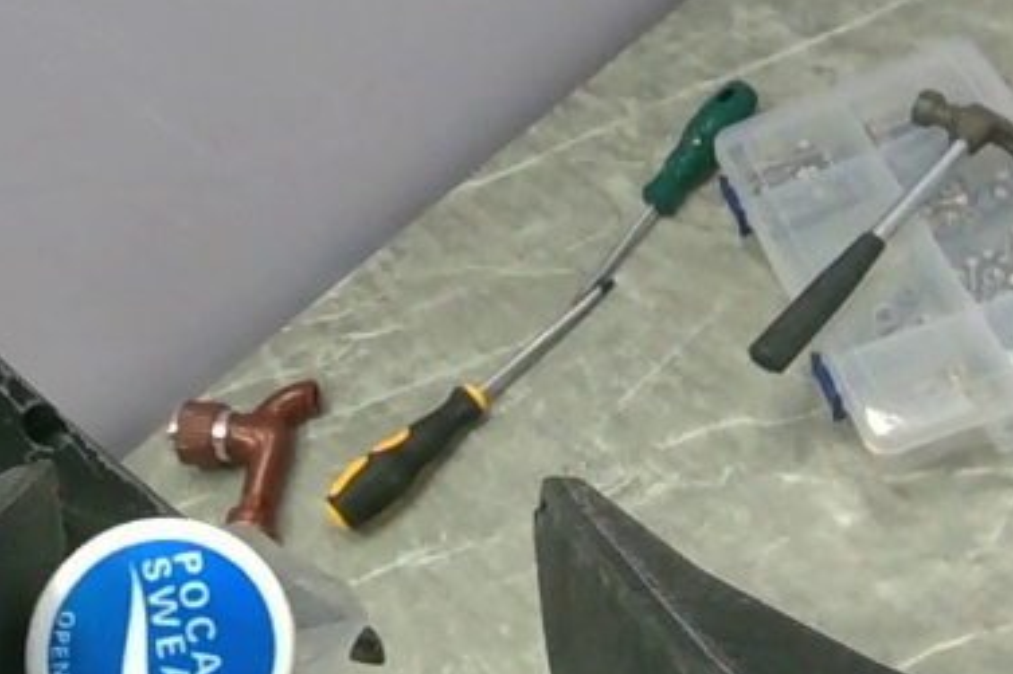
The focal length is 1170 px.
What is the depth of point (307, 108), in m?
0.667
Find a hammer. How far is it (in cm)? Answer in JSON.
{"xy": [976, 127], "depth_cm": 54.1}
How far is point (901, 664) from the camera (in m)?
0.488
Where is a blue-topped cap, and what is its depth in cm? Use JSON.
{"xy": [162, 616], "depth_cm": 12.5}
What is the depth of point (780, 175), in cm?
59.0
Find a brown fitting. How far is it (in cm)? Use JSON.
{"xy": [218, 436], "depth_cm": 66.7}
